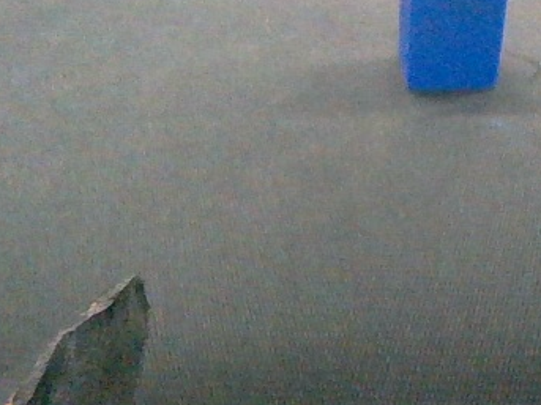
<question>Taking the spot at (32,380) as the closer one, how much farther is the spot at (540,290)?</question>
<answer>Approx. 12.5 cm</answer>
<question>Kindly provide the distance between the spot at (352,393) and the spot at (480,298).</question>
<answer>Approx. 5.2 cm</answer>
<question>How much deeper does the spot at (344,163) sit in the image than the spot at (480,298)?</question>
<answer>Approx. 6.3 cm</answer>
<question>Depth reading at the spot at (292,43)?</question>
<answer>Approx. 38.0 cm</answer>
<question>camera distance: the spot at (352,393) less than the spot at (24,281)? (yes/no)</question>
<answer>Yes</answer>
<question>What is the direct line distance between the spot at (292,43) and the spot at (24,281)?</question>
<answer>Approx. 21.6 cm</answer>
<question>how far is the spot at (540,290) from the spot at (32,380) in real life</question>
<answer>Approx. 17.0 cm</answer>
